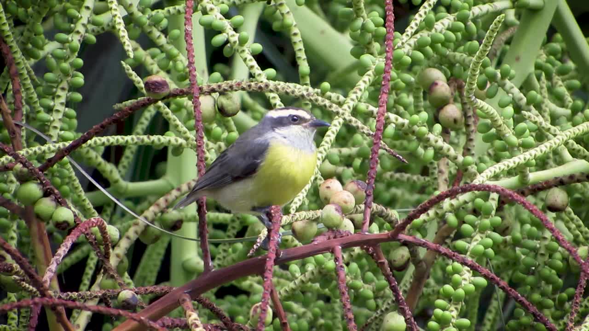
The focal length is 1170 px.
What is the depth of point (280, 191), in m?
0.693
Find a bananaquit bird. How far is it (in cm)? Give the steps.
Position in the image: (262, 165)
Edge pixels: (175, 208), (324, 121)
Apparent size = sqrt((324 - 175)^2 + (208 - 121)^2) = 173 px
Physical size ≈ 10.4 cm
Depth = focal length * physical size / apparent size = 1170 * 10.4 / 173 = 70.3 cm
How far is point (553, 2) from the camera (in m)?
0.709
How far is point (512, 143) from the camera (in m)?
0.608
